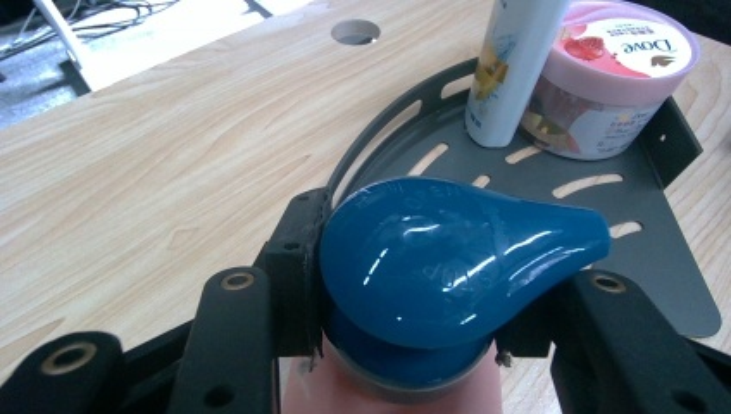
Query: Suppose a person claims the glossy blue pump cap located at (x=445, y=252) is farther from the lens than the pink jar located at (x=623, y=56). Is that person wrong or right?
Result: Wrong
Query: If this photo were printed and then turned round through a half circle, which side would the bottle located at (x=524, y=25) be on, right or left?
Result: Left
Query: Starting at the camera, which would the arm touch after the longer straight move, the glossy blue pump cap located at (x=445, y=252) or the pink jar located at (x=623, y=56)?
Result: The pink jar
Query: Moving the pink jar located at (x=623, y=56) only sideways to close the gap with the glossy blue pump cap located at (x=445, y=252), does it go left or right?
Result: Left
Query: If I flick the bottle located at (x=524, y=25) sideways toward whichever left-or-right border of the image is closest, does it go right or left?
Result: Right
